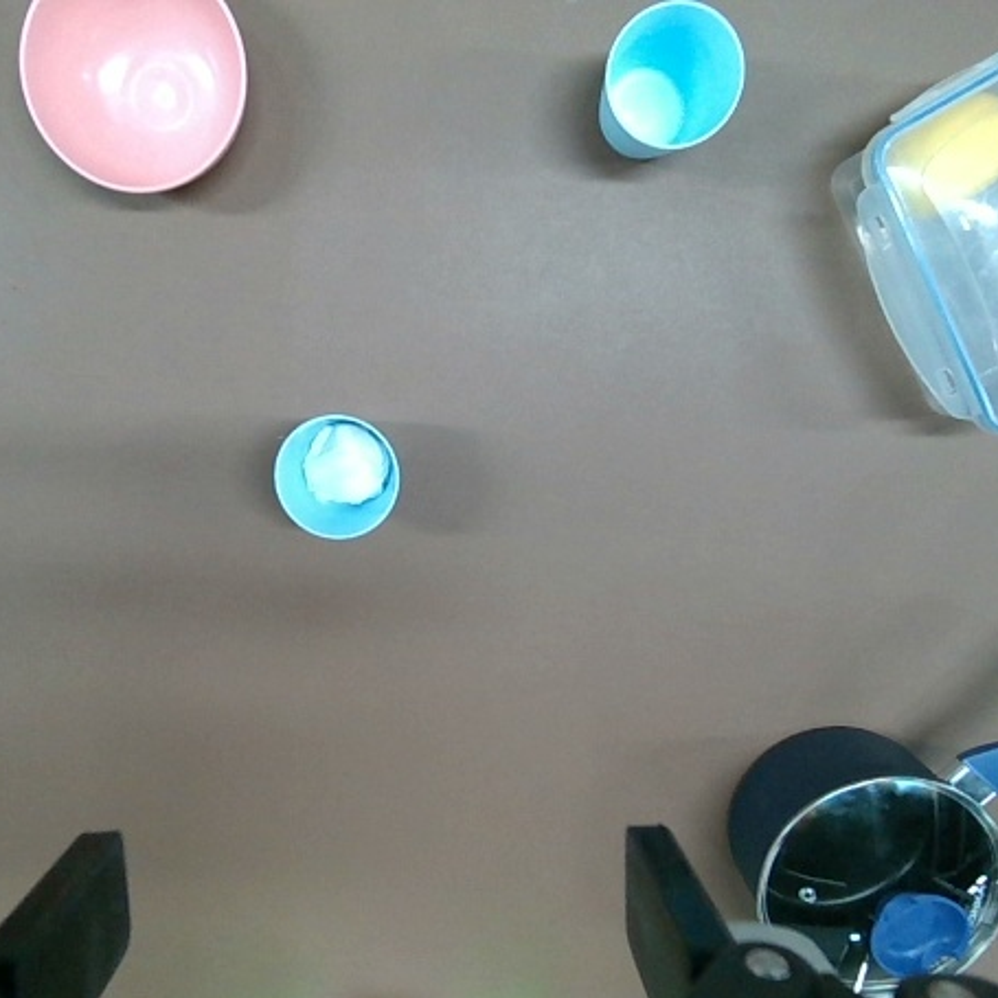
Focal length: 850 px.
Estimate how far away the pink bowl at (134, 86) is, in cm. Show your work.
True span ≈ 13.3 cm
Edge pixels: (25, 96), (244, 96)
Apparent span = 244 - 25 = 219 px
Distance = focal length × true span / apparent span = 850 × 13.3 / 219 = 51.6 cm
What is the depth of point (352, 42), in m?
0.54
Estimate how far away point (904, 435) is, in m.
0.59
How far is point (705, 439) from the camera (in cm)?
59.2
